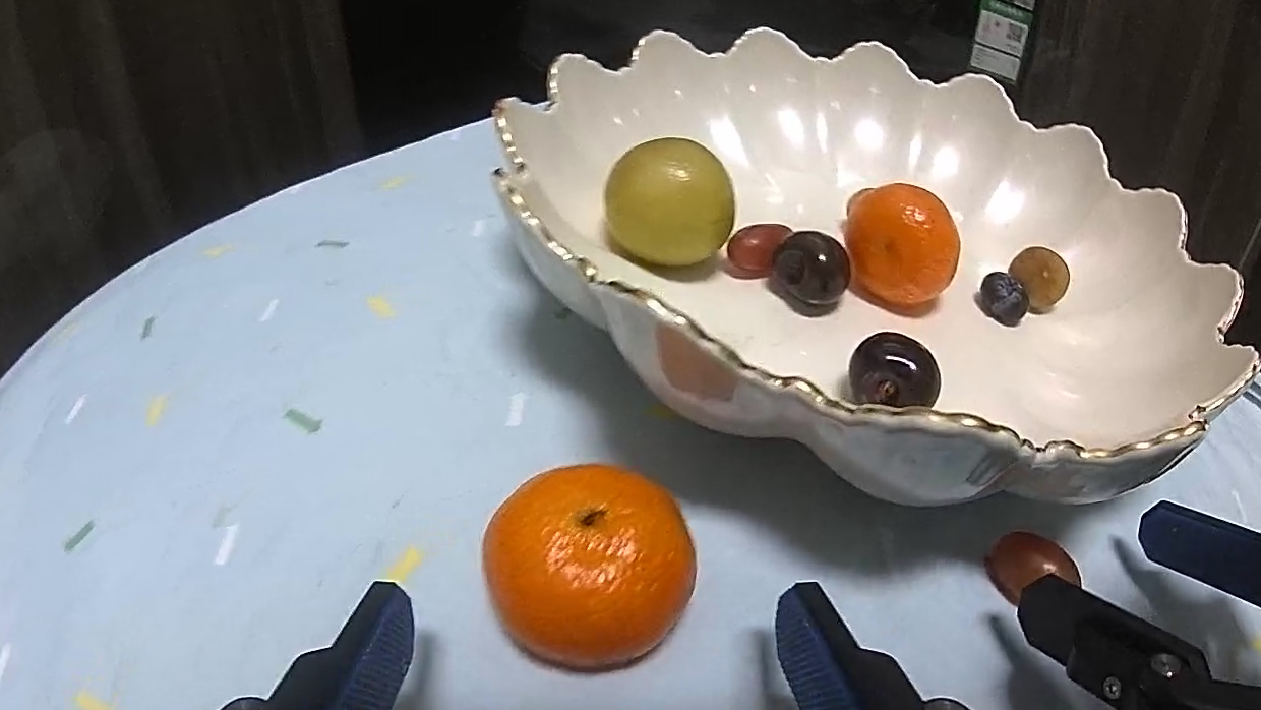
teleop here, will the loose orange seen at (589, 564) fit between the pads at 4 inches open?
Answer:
Yes
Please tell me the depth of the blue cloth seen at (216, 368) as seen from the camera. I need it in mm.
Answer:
207 millimetres
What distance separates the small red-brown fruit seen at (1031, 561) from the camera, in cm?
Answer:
13.4 centimetres
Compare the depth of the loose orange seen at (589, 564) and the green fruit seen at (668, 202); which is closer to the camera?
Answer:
The loose orange
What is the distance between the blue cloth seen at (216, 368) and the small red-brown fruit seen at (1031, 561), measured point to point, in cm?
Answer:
27.8 centimetres
